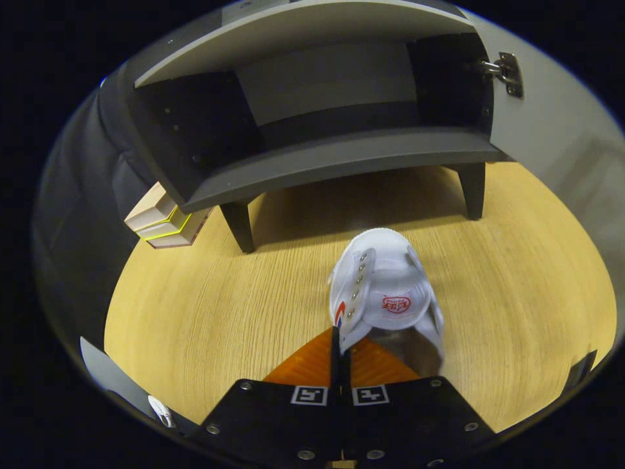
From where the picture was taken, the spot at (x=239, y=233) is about 279 mm away.
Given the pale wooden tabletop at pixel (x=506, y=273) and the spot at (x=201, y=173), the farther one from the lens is the spot at (x=201, y=173).
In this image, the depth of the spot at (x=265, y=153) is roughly 237 mm.
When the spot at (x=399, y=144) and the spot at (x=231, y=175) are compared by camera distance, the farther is the spot at (x=231, y=175).
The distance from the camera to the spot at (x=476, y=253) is 187 mm.
